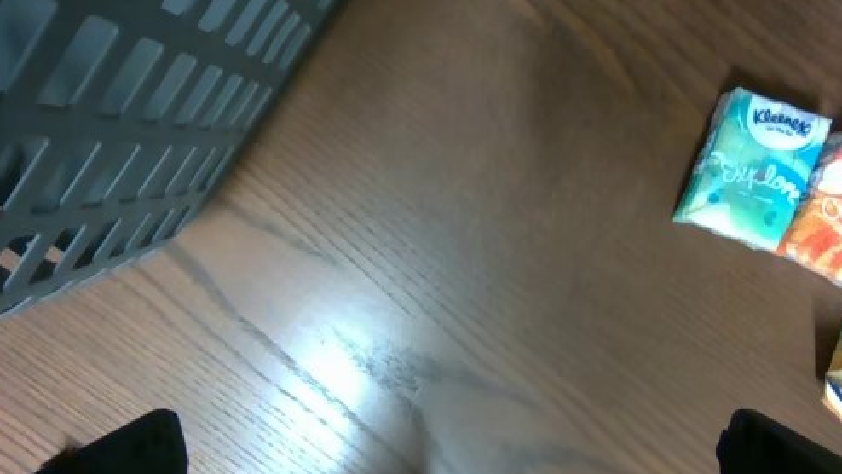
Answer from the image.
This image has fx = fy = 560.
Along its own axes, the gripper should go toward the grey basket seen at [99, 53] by 9.5 cm left and 5.4 cm up.
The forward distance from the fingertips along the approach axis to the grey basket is 8.9 cm.
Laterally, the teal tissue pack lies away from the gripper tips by 16.5 cm right.
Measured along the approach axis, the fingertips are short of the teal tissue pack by 20.8 cm.
